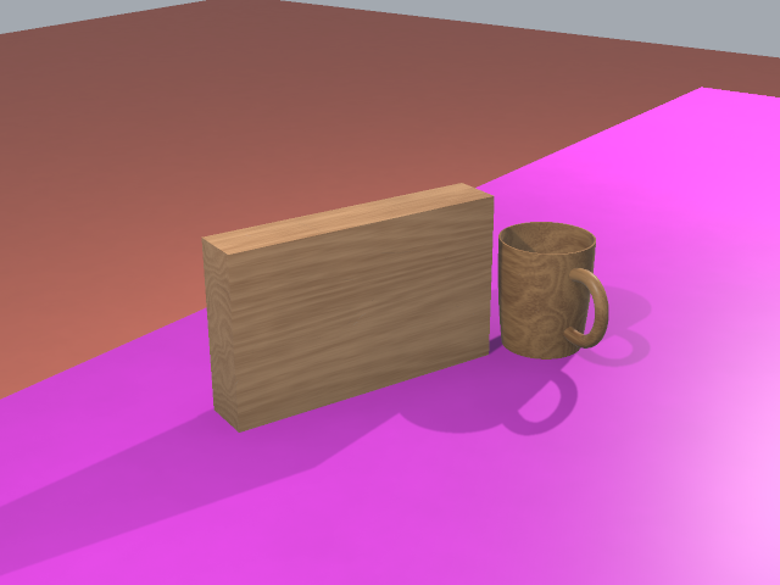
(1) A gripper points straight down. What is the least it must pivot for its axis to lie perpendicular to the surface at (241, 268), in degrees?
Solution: 90
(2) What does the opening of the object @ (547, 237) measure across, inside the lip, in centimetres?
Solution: 7
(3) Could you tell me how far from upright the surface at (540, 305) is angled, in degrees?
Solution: 3
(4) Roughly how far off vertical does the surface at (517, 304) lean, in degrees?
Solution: 3
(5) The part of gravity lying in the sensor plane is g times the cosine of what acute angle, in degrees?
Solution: 23
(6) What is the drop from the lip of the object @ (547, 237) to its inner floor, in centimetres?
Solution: 8
